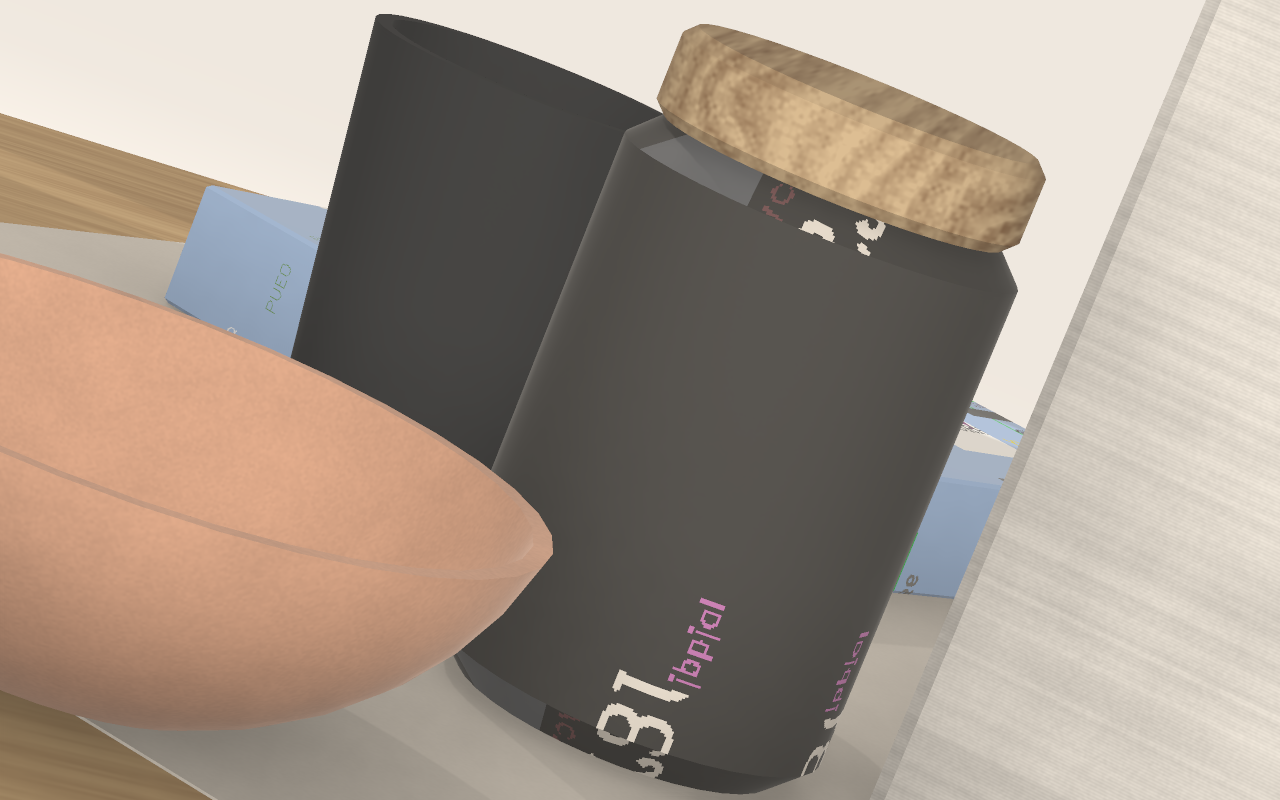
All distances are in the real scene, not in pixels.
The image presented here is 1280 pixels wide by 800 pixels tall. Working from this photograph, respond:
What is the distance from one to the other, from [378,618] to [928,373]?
0.405ft

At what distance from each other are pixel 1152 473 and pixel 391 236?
0.147 metres

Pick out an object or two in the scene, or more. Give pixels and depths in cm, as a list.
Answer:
- cup (455, 224): 69.5 cm

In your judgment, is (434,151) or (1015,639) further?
(434,151)

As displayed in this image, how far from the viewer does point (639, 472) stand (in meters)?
0.608

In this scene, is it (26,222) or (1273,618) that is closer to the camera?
(1273,618)

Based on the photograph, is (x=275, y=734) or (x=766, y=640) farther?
(x=766, y=640)

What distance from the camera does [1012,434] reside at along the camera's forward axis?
0.909 metres

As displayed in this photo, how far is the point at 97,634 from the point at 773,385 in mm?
131

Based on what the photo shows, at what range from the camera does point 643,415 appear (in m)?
0.608

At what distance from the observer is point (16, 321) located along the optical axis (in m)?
0.610

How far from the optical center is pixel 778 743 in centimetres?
62.3

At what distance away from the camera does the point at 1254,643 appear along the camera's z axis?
0.630 metres

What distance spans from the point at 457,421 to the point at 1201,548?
0.471 ft

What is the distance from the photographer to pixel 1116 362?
0.637 m

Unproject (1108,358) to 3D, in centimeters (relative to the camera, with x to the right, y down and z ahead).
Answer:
(7.5, -0.7, 63.7)

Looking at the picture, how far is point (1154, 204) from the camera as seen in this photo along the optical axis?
0.634 meters

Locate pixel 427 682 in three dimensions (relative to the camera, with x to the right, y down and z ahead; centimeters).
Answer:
(-3.3, 4.4, 62.4)
